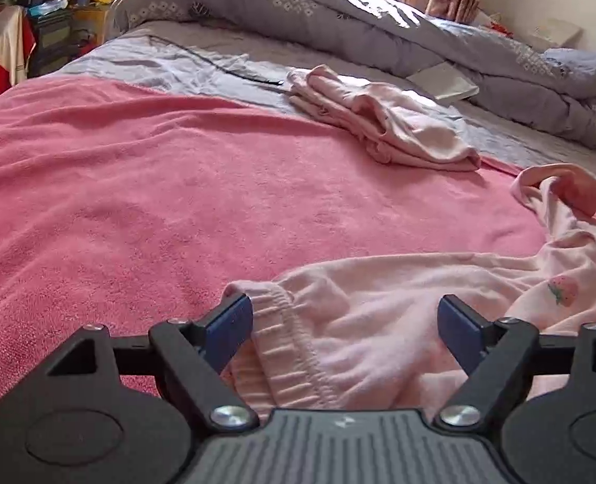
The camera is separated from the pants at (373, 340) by 7.2 inches.
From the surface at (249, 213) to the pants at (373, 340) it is 5.3 inches.
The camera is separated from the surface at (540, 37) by 66.3 inches.
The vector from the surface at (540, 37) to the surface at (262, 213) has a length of 89.4 inches.
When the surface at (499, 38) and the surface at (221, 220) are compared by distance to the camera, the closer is the surface at (221, 220).
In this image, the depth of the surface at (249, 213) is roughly 10.9 inches.
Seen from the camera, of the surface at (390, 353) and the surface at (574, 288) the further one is the surface at (574, 288).
